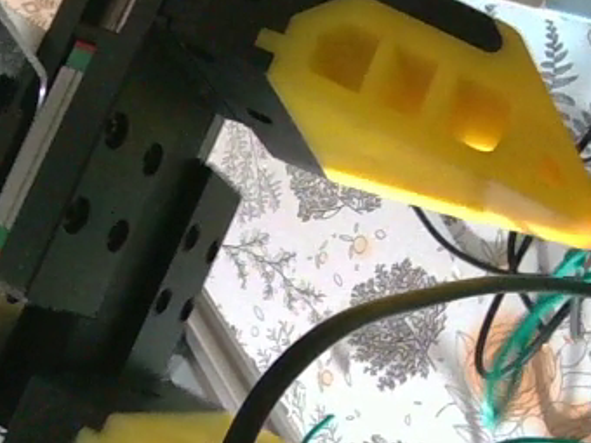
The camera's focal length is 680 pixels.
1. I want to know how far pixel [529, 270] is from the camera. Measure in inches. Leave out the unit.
11.5
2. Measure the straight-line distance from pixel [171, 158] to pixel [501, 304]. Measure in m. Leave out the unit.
0.203
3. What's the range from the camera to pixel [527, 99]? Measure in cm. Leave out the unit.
11.8
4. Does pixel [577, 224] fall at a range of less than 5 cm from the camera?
nope
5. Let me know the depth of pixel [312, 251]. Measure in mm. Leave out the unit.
382
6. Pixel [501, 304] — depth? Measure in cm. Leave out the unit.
30.0
